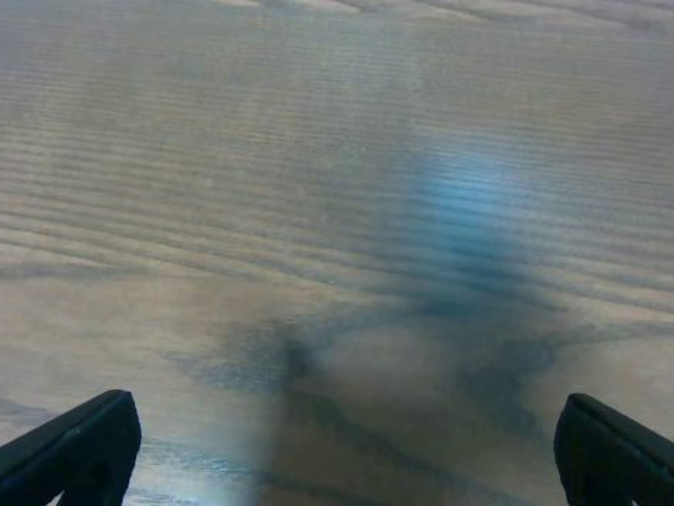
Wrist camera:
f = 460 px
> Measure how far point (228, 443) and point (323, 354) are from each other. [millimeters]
49 millimeters
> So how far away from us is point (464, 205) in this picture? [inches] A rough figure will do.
8 inches
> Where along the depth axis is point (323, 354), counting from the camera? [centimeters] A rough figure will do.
19 centimeters
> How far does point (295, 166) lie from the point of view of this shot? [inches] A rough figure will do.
9 inches
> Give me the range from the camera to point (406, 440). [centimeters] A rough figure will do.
17 centimeters
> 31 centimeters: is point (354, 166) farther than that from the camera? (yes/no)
No
